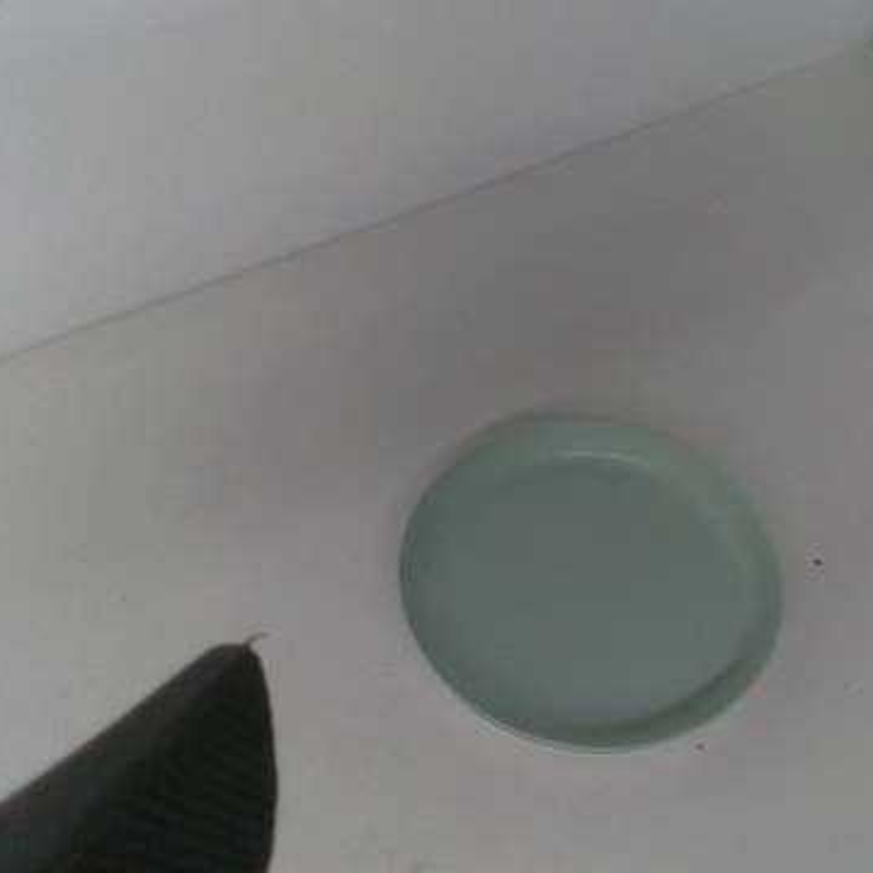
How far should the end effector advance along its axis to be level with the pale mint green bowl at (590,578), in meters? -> 0.376
